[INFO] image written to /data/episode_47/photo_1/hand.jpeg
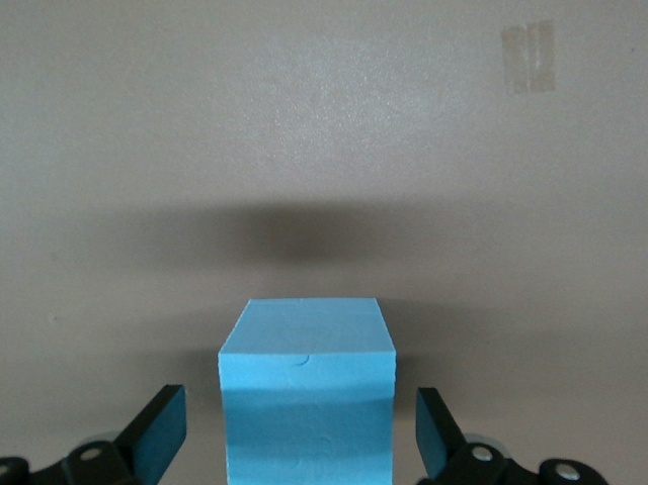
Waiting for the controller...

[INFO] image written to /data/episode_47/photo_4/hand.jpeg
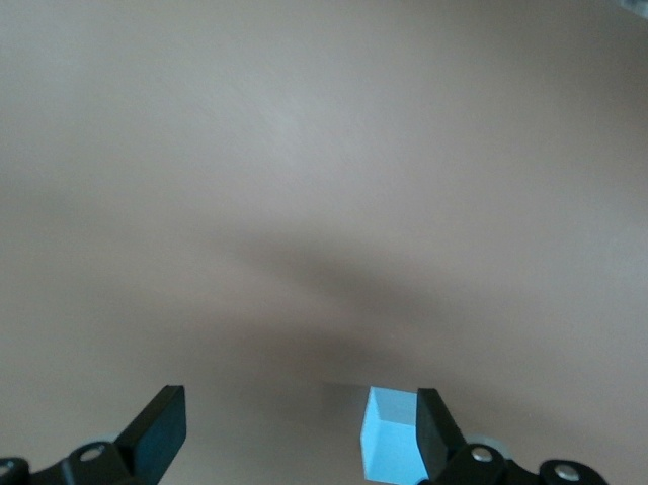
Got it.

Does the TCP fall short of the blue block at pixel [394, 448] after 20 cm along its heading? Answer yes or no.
No.
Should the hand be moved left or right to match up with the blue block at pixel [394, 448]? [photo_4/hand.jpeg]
Right.
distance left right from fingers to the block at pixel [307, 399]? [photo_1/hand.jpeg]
Right: 0.3 cm.
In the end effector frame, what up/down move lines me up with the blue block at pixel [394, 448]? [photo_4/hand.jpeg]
Down: 12.3 cm.
